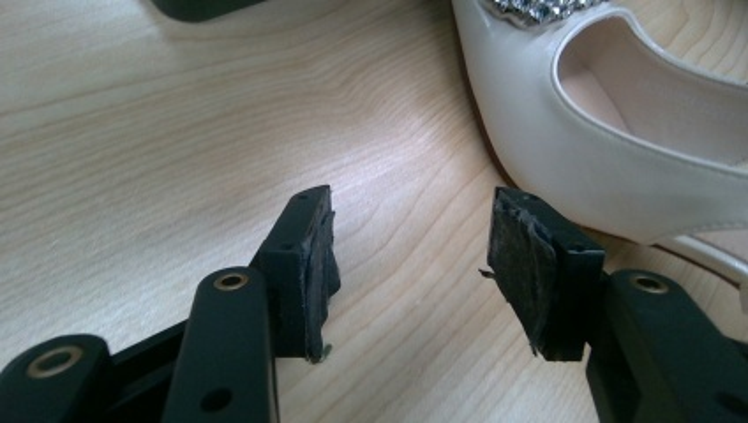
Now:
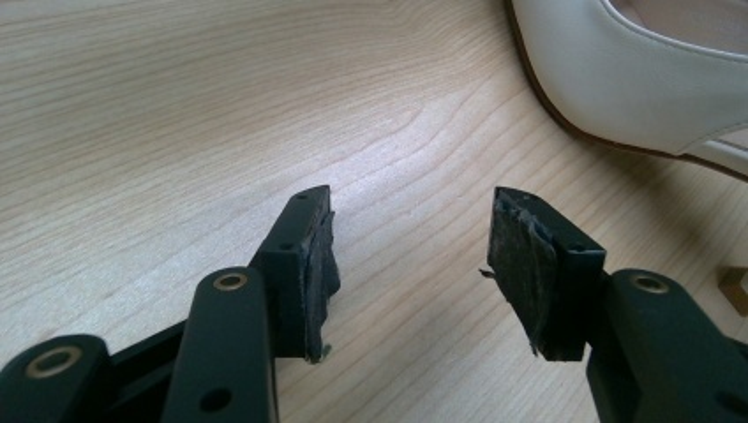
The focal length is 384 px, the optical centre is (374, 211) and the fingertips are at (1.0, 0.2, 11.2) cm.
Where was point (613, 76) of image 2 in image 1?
[572, 164]
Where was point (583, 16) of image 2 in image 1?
[539, 104]
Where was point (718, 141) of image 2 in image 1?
[690, 237]
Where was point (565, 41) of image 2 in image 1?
[522, 125]
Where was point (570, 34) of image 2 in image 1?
[528, 119]
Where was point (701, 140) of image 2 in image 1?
[670, 234]
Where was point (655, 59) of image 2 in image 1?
[612, 152]
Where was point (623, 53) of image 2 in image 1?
[581, 143]
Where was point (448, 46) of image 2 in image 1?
[405, 129]
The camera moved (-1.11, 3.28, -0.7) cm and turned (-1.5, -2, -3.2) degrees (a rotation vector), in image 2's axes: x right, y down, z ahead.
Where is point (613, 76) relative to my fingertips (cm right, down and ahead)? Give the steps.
Match in image 1: (572, 164)
Lens distortion: small
Without the rotation = (572, 164) rotated by (1.5, 2, 3.2) degrees = (593, 165)
Parallax in y = 165 − 76 = 89 px
Pixels from centre = 165 − 211 = -46 px
Depth = (focal length × move down − pixels from centre × move ahead) / parallax = (384 × 3.28 − (-46) × (-0.7)) / 89 = (1259.52 − 32.2) / 89 = 1227.32 / 89 = 13.8 cm
Right of the camera = (x − centre x) × depth / focal length = (613 − 374) × 13.8 / 384 = 8.6 cm
Down from the camera = (y − centre y) × depth / focal length = (76 − 211) × 13.8 / 384 = -4.9 cm
Offset = (right, down, depth) − fingertips = (8.6, -4.9, 13.8) − (1.0, 0.2, 11.2) = (7.6, -5.1, 2.6) cm
Between the fingers? no
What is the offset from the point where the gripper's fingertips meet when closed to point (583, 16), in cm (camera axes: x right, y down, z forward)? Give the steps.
Match in image 1: (539, 104)
Lens distortion: small
Without the rotation = (539, 104) rotated by (1.5, 2, 3.2) degrees = (563, 101)
Parallax in y = 101 − 16 = 85 px
Pixels from centre = 101 − 211 = -110 px
Depth = (focal length × move down − pixels from centre × move ahead) / parallax = (384 × 3.28 − (-110) × (-0.7)) / 85 = (1259.52 − 77) / 85 = 1182.52 / 85 = 13.9 cm
Right of the camera = (x − centre x) × depth / focal length = (583 − 374) × 13.9 / 384 = 7.6 cm
Down from the camera = (y − centre y) × depth / focal length = (16 − 211) × 13.9 / 384 = -7.1 cm
Offset = (right, down, depth) − fingertips = (7.6, -7.1, 13.9) − (1.0, 0.2, 11.2) = (6.6, -7.3, 2.7) cm
Between the fingers? no
